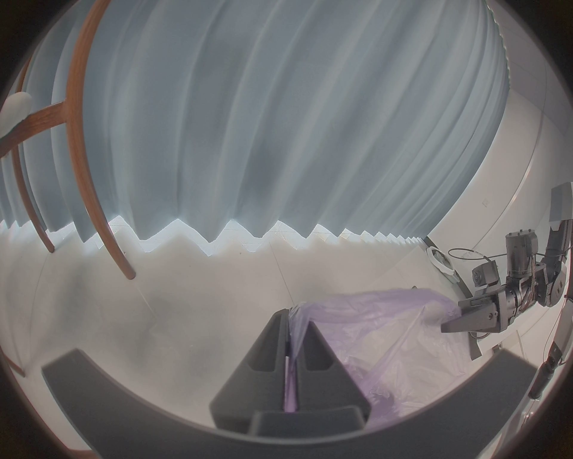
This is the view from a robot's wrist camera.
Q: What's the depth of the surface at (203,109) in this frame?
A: 0.245 meters
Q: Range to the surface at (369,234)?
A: 0.996 meters
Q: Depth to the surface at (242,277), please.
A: 0.433 meters
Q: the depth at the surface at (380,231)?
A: 0.950 meters
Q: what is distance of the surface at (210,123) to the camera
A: 0.259 meters
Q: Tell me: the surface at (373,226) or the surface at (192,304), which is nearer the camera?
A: The surface at (192,304)
